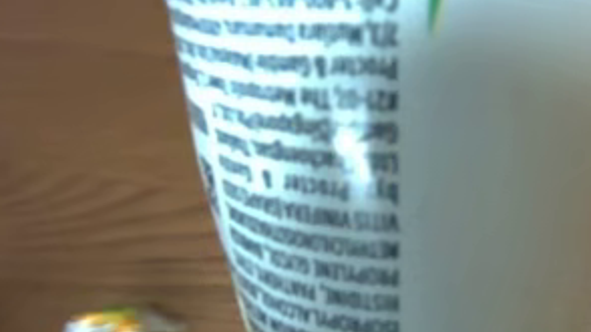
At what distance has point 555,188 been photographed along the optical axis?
5.8 cm

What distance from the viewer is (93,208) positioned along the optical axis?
0.464 metres

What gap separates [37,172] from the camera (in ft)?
1.610

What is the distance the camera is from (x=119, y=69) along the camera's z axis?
485 millimetres

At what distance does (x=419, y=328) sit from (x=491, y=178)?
0.051 ft

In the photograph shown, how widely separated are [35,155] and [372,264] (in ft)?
1.553

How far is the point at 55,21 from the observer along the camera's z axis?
519 mm

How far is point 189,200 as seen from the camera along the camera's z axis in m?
0.436

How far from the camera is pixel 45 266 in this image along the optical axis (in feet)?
1.533

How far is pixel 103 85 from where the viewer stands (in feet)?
1.598

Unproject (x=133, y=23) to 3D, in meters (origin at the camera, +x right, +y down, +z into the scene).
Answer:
(-0.108, -0.097, 0.491)

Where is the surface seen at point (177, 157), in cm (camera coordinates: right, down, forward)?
(-7.3, -0.4, 44.8)

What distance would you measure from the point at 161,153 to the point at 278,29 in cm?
40.4

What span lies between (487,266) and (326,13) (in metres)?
0.027

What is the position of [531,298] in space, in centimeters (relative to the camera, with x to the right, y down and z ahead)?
(2.3, 1.3, 5.9)

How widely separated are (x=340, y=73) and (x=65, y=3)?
19.81 inches

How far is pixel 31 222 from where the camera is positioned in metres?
0.481

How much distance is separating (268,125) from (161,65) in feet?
1.391
